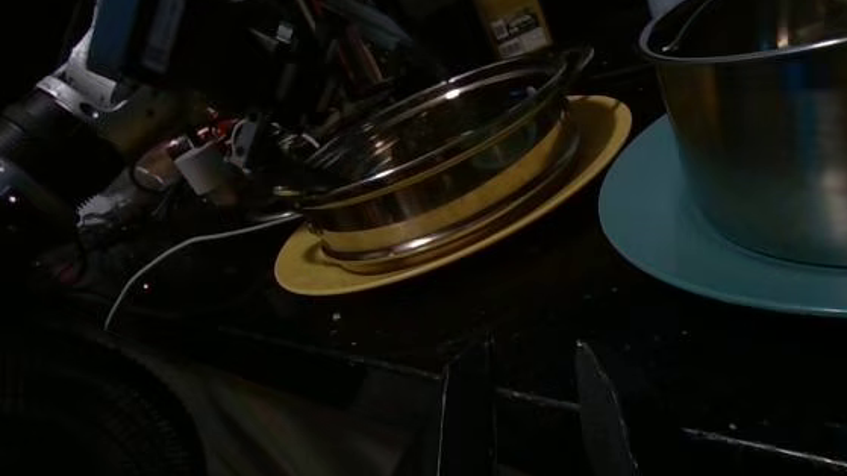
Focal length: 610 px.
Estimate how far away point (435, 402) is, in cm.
8.4
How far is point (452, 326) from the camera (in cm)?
24.5
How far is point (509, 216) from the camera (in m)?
0.280
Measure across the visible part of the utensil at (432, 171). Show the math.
Actual span ≈ 13.7 cm
Opposite edges: (312, 226), (569, 110)
Span in pixels = √((569 − 312)² + (226 − 110)²) = 282 px
